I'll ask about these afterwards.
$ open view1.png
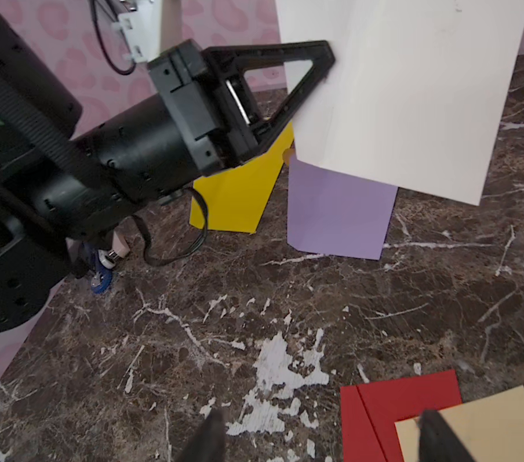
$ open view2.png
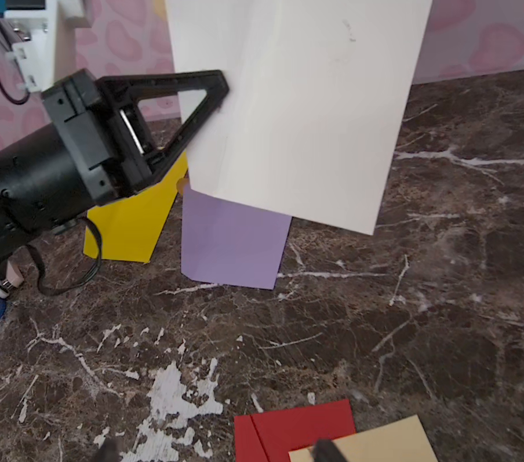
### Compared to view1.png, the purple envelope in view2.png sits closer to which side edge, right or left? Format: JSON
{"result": "left"}

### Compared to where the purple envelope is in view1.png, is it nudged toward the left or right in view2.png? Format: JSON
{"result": "left"}

